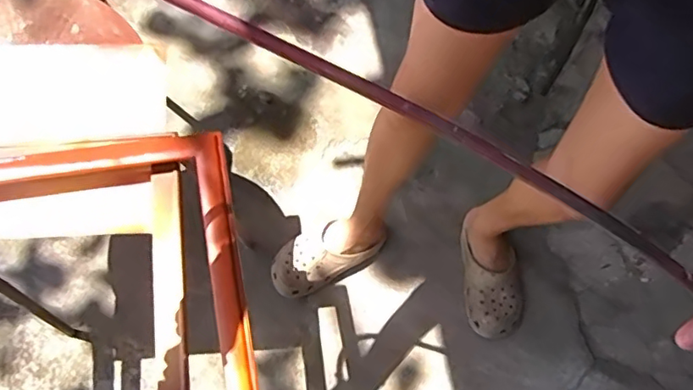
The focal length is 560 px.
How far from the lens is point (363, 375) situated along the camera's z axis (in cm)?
108.0

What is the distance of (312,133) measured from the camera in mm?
1291

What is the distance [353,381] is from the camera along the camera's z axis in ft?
3.523

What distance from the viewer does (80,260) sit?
3.723 ft

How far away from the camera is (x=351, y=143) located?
1283mm

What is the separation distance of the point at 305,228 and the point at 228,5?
2.032 feet

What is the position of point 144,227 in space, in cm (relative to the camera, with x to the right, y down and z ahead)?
(-26.3, 4.4, 71.4)

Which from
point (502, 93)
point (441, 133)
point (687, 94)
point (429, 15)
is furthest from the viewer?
point (502, 93)

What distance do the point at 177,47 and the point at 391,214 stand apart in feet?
2.069

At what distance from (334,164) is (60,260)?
24.17 inches

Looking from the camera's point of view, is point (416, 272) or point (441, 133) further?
point (416, 272)

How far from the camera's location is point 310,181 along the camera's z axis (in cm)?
124.2

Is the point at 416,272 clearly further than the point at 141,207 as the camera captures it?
Yes

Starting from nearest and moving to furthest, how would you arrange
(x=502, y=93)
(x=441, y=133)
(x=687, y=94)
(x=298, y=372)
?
(x=441, y=133) → (x=687, y=94) → (x=298, y=372) → (x=502, y=93)

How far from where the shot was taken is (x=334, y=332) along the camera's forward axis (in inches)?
43.60

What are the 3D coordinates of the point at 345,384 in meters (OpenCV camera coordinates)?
(-0.004, 0.374, 1.069)

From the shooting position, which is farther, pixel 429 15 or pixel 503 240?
pixel 503 240

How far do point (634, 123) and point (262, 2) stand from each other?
102.1cm

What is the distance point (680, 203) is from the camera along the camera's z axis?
49.58 inches

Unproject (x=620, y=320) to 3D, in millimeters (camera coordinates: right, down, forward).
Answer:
(553, 260, 1146)

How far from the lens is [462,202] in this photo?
121.0cm

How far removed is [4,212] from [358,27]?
3.050 feet

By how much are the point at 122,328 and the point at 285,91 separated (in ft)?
2.096
